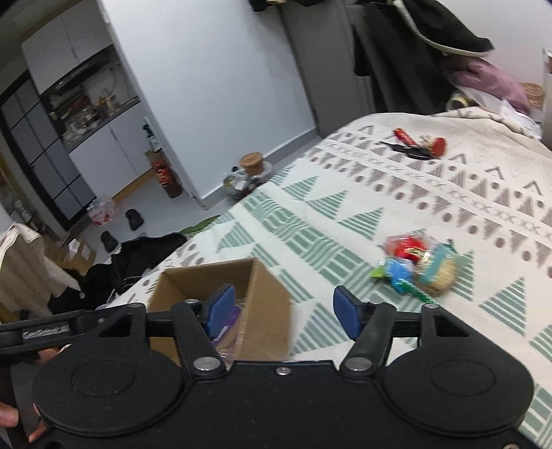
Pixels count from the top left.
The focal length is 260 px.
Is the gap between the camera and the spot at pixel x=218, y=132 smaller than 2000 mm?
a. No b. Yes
b
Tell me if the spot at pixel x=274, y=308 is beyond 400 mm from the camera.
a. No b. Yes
a
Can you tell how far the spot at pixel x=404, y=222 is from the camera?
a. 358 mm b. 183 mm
a
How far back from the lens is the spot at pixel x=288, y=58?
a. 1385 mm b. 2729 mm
a
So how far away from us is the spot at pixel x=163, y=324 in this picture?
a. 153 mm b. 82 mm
b
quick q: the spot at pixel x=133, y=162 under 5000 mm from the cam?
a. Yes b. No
a
